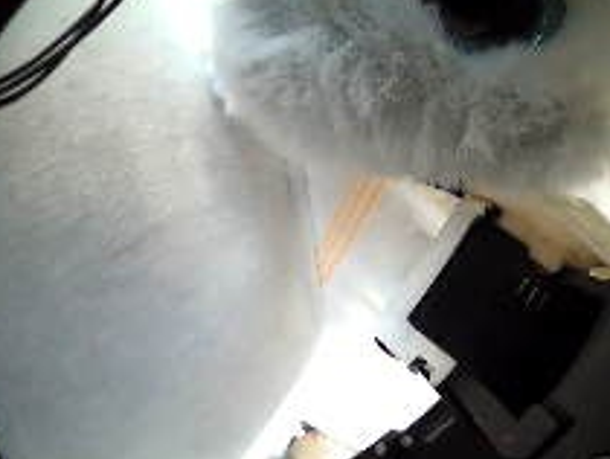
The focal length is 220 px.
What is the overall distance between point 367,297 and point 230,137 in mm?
101

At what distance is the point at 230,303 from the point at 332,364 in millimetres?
122

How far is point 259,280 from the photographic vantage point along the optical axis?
89mm

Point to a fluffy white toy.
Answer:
(451,47)

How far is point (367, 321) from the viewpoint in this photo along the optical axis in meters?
0.12

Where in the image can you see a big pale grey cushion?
[117, 291]

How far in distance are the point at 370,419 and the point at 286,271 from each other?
19.5cm

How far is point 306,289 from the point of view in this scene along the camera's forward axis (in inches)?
4.83

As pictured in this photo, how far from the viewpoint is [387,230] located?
0.10 metres

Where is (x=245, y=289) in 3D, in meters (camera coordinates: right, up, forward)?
(-0.023, -0.022, 0.081)

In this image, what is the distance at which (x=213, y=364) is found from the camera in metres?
0.07

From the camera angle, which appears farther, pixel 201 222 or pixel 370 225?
pixel 370 225

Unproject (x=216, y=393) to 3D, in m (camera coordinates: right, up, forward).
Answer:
(-0.036, -0.060, 0.067)

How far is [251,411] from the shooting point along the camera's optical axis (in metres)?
0.08

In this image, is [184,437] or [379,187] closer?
[184,437]

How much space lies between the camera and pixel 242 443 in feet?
0.25

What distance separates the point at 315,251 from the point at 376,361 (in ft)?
0.29

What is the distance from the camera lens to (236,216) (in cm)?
7.7

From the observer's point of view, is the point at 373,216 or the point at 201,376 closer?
the point at 201,376
